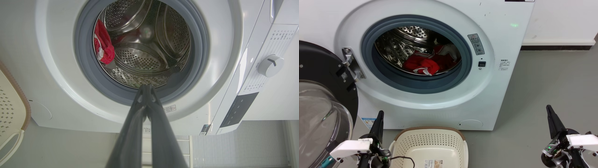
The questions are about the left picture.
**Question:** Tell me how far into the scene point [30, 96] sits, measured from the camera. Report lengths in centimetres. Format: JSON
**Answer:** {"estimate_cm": 37.5}

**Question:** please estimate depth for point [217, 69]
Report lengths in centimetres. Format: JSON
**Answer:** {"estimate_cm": 31.0}

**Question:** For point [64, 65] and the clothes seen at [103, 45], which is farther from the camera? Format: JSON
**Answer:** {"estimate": "clothes seen at [103, 45]"}

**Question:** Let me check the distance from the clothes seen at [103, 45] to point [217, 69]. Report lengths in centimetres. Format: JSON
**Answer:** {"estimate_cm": 36.7}

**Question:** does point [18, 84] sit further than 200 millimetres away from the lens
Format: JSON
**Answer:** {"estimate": true}

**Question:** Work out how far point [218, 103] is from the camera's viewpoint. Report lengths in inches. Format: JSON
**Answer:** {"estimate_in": 14.1}

